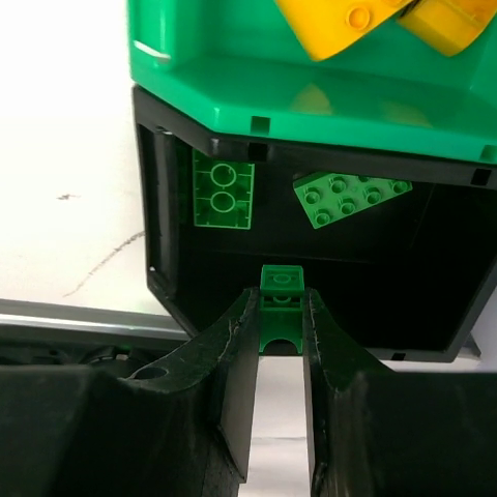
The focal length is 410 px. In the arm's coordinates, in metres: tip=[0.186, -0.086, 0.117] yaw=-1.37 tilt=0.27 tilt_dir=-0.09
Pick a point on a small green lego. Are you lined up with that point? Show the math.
Small green lego: pixel (282, 310)
Going straight down, the gripper lands at: (281, 297)
Gap right in the image: about 0.000 m
Gap up in the image: about 0.004 m
Image right, in the arm's axes = (cos(yaw), sin(yaw)) = (cos(-1.37), sin(-1.37)) = (0.199, -0.980)
Image up, in the arm's axes = (-sin(yaw), cos(yaw)) = (0.980, 0.199)
Move = gap right * image right + gap up * image up = 0.000 * (0.199, -0.980) + 0.004 * (0.980, 0.199) = (0.004, 0.001) m
Target = tip + move = (0.186, -0.086) + (0.004, 0.001) = (0.190, -0.085) m
Distance to move = sqrt(0.004^2 + 0.001^2) = 0.004 m
Lined up (within 0.02 m)? 0.004 < 0.02, so yes
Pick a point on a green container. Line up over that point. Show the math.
Green container: pixel (371, 105)
Going straight down, the gripper lands at: (281, 297)
Gap right in the image: about 0.039 m
Gap up in the image: about 0.053 m
Image right, in the arm's axes = (cos(yaw), sin(yaw)) = (cos(-1.37), sin(-1.37)) = (0.199, -0.980)
Image up, in the arm's axes = (-sin(yaw), cos(yaw)) = (0.980, 0.199)
Move = gap right * image right + gap up * image up = 0.039 * (0.199, -0.980) + 0.053 * (0.980, 0.199) = (0.060, -0.028) m
Target = tip + move = (0.186, -0.086) + (0.060, -0.028) = (0.246, -0.114) m
Distance to move = sqrt(0.060^2 + (-0.028)^2) = 0.066 m
Lined up already (within 0.02 m)? 0.066 >= 0.02, so no
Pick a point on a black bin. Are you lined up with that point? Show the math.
Black bin: pixel (159, 208)
Going straight down, the gripper lands at: (281, 297)
Gap right in the image: about -0.060 m
Gap up in the image: about -0.003 m
Image right, in the arm's axes = (cos(yaw), sin(yaw)) = (cos(-1.37), sin(-1.37)) = (0.199, -0.980)
Image up, in the arm's axes = (-sin(yaw), cos(yaw)) = (0.980, 0.199)
Move = gap right * image right + gap up * image up = -0.060 * (0.199, -0.980) + (-0.003) * (0.980, 0.199) = (-0.015, 0.058) m
Target = tip + move = (0.186, -0.086) + (-0.015, 0.058) = (0.171, -0.028) m
Distance to move = sqrt((-0.015)^2 + 0.058^2) = 0.060 m
Lined up (within 0.02 m)? 0.060 >= 0.02, so no
